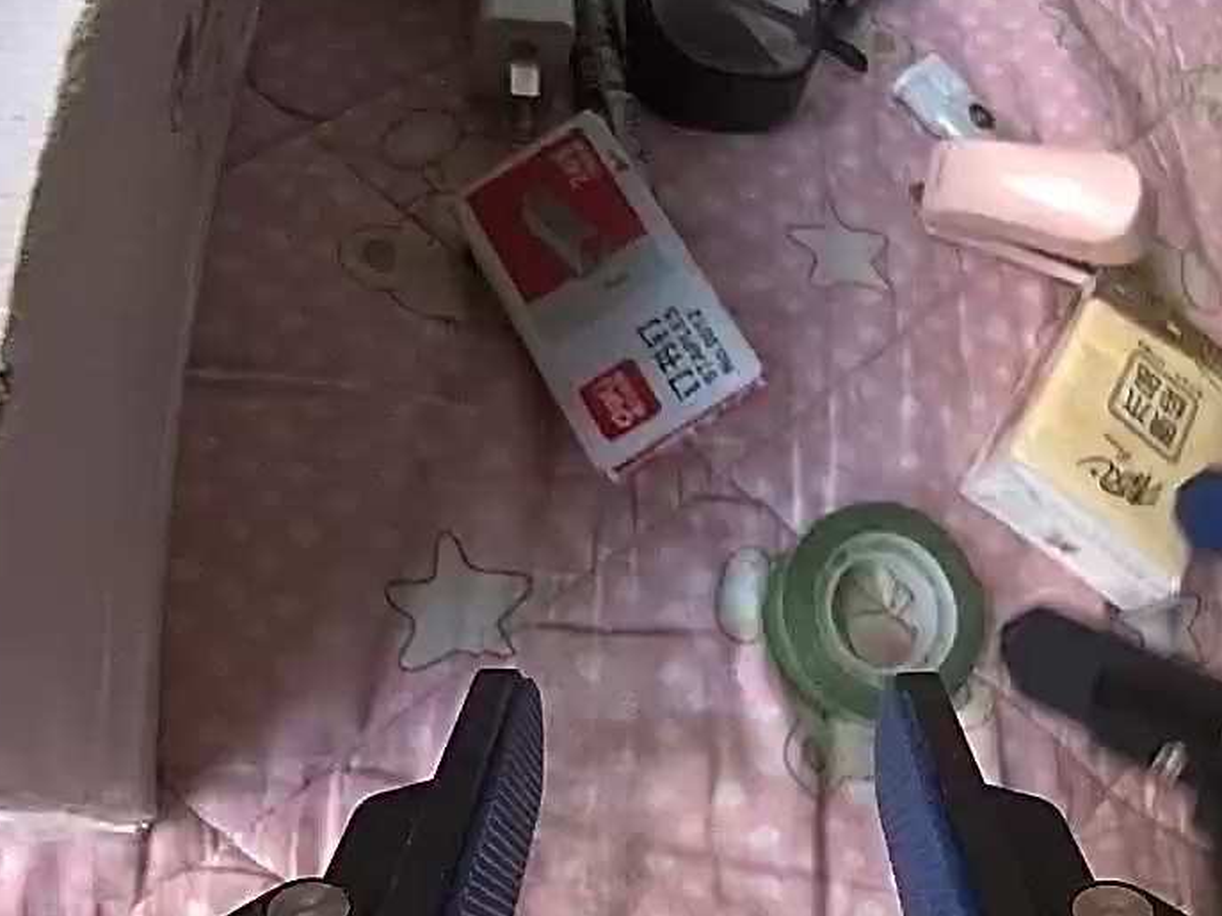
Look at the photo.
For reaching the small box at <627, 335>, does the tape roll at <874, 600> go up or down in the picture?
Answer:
up
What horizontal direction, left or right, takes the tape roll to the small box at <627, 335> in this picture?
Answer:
left
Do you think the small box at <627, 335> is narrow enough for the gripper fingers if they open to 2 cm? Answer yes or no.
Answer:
no
